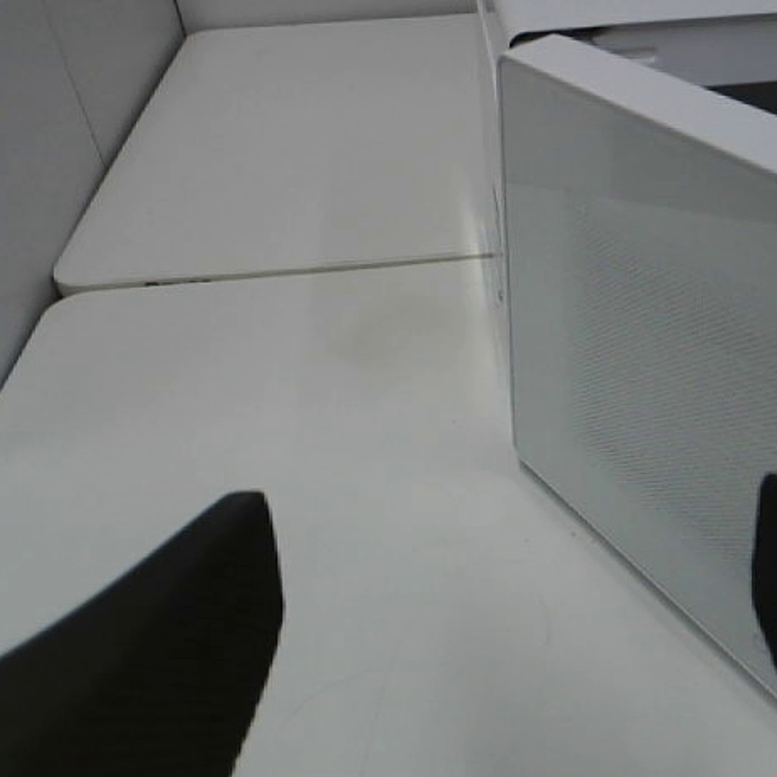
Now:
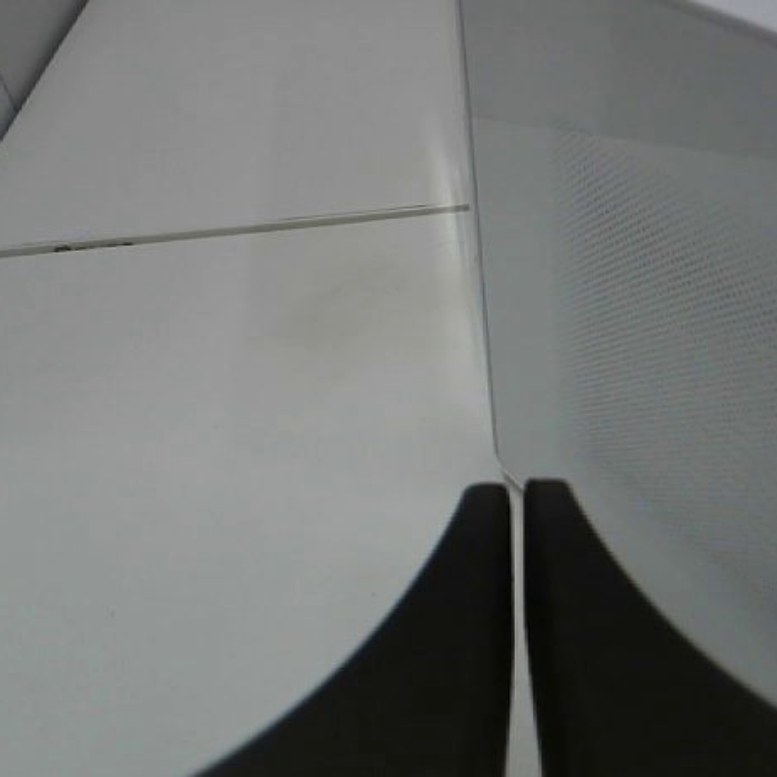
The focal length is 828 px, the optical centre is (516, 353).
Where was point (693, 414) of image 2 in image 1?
[663, 400]
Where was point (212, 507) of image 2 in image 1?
[285, 488]
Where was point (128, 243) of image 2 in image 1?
[206, 280]
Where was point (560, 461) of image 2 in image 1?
[567, 449]
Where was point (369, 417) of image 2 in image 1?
[410, 423]
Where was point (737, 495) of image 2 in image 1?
[694, 459]
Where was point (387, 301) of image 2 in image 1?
[424, 331]
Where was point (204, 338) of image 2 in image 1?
[273, 358]
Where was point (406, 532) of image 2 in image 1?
[441, 510]
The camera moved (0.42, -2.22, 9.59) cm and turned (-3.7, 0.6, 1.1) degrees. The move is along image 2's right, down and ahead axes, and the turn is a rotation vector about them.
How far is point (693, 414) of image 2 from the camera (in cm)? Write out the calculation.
Match in image 1: (663, 400)
Lens distortion: small
Without the rotation = (663, 400) rotated by (3.7, -0.6, -1.1) degrees = (654, 344)
Disparity in y = 344 - 414 = -70 px
Pixels from centre = 344 - 353 = -9 px
Depth = (focal length * move down - pixels from centre * move ahead) / disparity = (828 * (-2.22) - (-9) * 9.59) / (-70) = (-1838.16 - (-86.31)) / (-70) = -1751.85 / (-70) = 25.0 cm
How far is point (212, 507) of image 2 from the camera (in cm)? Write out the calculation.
Match in image 1: (285, 488)
Lens distortion: small
Without the rotation = (285, 488) rotated by (3.7, -0.6, -1.1) degrees = (280, 438)
Disparity in y = 438 - 507 = -69 px
Pixels from centre = 438 - 353 = 85 px
Depth = (focal length * move down - pixels from centre * move ahead) / disparity = (828 * (-2.22) - 85 * 9.59) / (-69) = (-1838.16 - 815.15) / (-69) = -2653.31 / (-69) = 38.5 cm
